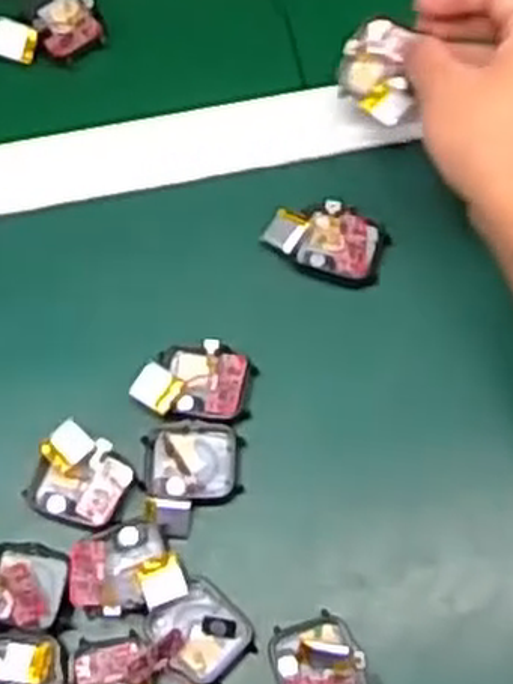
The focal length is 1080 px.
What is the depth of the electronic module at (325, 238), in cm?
54.7
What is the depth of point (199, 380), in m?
0.521
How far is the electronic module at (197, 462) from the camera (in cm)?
51.8
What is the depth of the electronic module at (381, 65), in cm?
53.4
